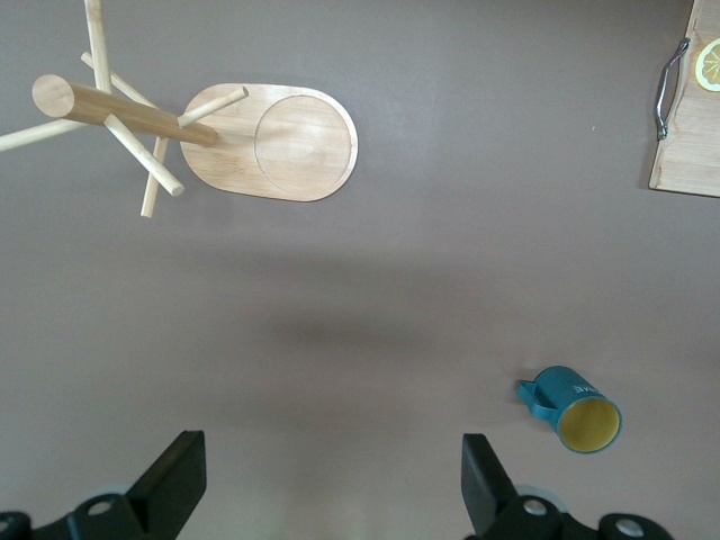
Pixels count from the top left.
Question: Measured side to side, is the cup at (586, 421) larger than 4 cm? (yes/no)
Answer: Yes.

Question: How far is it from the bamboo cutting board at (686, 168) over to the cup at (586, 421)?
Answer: 34 cm.

